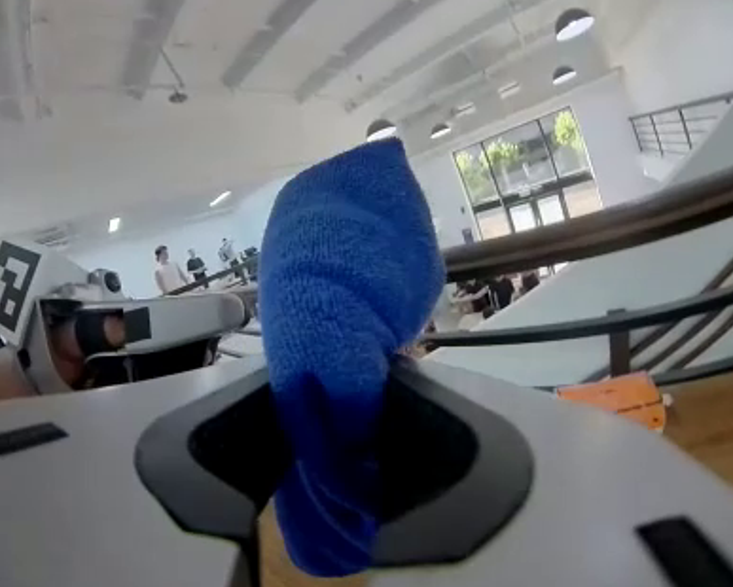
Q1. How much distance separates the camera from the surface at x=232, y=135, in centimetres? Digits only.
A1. 363

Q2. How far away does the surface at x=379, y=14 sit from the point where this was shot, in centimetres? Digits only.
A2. 275

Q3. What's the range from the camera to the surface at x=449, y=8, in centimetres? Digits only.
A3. 279

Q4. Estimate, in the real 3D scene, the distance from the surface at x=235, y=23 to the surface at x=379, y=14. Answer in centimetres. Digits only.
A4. 203

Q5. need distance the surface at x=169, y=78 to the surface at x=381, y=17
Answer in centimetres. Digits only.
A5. 315

